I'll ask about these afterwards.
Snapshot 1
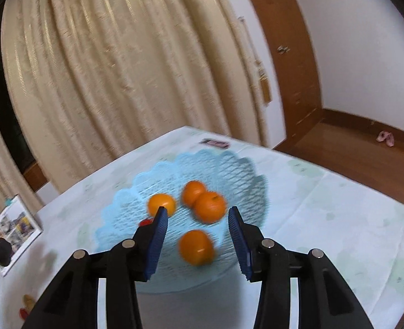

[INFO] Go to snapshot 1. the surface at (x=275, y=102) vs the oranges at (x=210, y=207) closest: the oranges at (x=210, y=207)
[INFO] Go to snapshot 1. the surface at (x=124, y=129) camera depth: 0.727 m
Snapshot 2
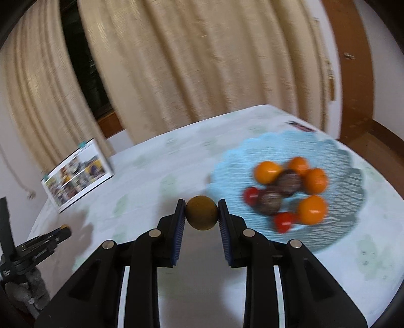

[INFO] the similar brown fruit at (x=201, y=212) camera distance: 0.108 m
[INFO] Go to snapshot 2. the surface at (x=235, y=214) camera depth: 0.187 m
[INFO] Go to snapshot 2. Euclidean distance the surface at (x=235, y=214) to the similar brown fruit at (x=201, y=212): 0.094 m
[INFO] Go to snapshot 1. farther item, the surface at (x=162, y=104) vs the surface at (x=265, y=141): the surface at (x=265, y=141)
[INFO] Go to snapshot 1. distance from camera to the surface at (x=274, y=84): 1.180 m
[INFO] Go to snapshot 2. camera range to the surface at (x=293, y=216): 0.149 m
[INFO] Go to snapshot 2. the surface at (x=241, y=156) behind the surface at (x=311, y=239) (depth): 0.130 m
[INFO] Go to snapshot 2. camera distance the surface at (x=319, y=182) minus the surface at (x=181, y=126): -0.626 m
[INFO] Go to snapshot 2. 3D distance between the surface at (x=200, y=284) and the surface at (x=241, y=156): 0.200 m
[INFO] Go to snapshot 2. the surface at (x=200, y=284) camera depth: 0.138 m
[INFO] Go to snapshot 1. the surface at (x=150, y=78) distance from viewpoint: 0.710 m
